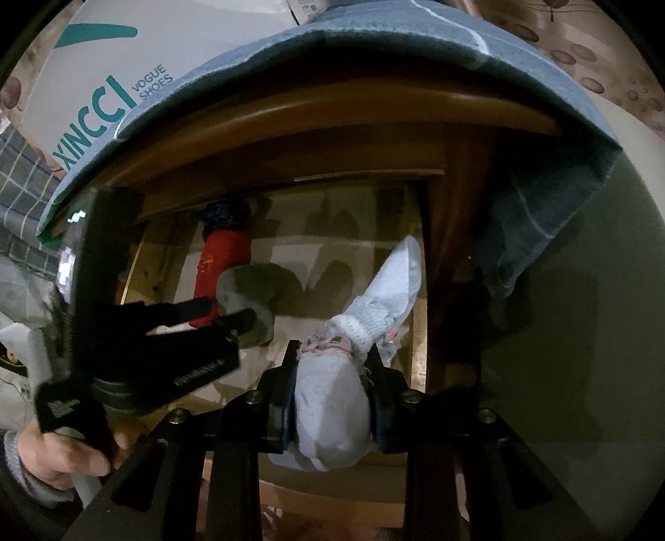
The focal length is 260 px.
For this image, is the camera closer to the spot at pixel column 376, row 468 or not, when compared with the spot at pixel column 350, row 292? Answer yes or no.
Yes
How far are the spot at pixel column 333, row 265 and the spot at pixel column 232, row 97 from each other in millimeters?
218
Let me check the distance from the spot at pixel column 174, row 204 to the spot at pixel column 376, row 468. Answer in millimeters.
252
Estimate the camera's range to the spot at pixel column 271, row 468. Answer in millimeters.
117
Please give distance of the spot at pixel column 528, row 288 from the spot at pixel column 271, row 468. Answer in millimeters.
252
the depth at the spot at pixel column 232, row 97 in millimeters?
73
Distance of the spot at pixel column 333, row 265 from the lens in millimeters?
282
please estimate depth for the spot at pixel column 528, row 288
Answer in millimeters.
189
